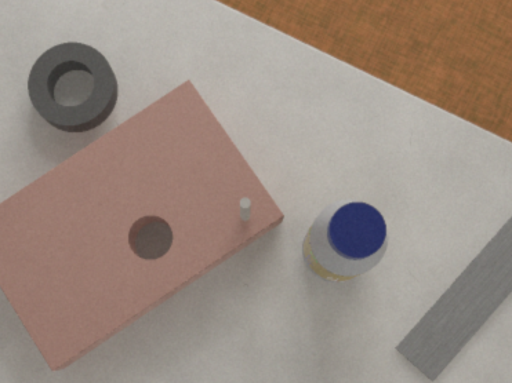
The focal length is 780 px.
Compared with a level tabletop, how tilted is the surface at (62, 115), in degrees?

0°

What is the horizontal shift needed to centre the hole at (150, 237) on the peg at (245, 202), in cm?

6.1 cm

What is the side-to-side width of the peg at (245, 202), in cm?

0.6 cm

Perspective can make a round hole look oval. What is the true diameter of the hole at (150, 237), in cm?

2.8 cm

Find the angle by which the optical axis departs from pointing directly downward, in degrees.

10°

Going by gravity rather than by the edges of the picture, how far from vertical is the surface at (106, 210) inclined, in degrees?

90°

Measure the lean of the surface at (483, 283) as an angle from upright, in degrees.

90°

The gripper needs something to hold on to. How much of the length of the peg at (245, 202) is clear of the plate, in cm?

5.2 cm

